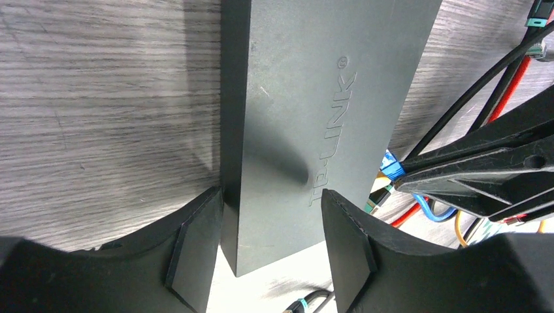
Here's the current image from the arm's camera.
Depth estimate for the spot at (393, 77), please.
About 0.141 m.
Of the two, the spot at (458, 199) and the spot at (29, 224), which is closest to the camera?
The spot at (29, 224).
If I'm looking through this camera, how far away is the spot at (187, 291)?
About 0.088 m.
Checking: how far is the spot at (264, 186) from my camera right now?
About 0.133 m.
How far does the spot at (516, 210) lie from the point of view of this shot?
About 0.197 m.
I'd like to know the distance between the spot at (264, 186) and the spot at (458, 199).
About 0.168 m.
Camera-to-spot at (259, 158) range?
About 0.123 m.
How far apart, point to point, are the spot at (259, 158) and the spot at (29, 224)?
About 0.097 m.
